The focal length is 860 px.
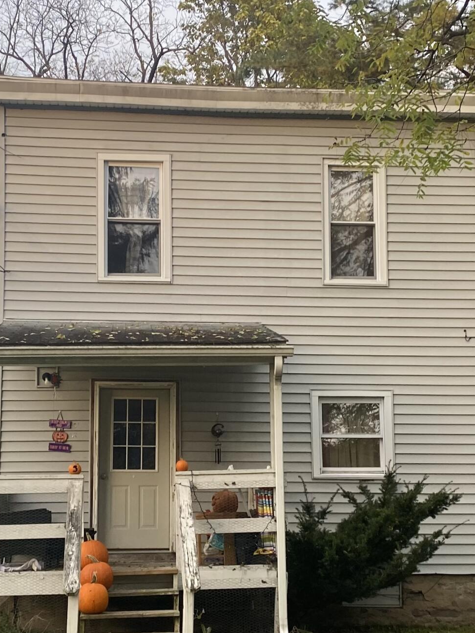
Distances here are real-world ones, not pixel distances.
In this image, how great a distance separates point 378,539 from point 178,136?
5536 mm

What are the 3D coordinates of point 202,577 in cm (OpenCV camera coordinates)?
(-34, 253, 828)

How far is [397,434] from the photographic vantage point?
422 inches

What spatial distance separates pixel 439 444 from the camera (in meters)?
10.7

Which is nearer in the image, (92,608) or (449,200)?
(92,608)

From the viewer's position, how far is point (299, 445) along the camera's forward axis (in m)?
10.6

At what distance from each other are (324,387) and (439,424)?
1551 millimetres

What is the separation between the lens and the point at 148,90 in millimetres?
10834

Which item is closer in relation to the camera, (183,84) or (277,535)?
(277,535)

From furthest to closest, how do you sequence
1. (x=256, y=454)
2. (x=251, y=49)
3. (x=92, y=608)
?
(x=251, y=49) > (x=256, y=454) > (x=92, y=608)

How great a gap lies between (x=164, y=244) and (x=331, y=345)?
244 cm

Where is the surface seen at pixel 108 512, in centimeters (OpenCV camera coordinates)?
(-153, 233, 1019)

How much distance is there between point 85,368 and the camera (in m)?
10.4

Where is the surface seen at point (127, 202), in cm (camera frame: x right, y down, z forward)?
(-139, -143, 1098)

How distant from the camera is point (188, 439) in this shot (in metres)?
10.4

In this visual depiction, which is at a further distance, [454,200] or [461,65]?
[454,200]

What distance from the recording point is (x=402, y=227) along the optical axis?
1112cm

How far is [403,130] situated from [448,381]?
3265 millimetres

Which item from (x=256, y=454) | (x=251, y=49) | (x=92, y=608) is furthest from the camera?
(x=251, y=49)

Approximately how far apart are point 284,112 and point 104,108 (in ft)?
7.37

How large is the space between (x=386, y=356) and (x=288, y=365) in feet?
4.15

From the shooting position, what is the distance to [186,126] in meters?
11.0

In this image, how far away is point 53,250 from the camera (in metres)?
10.7
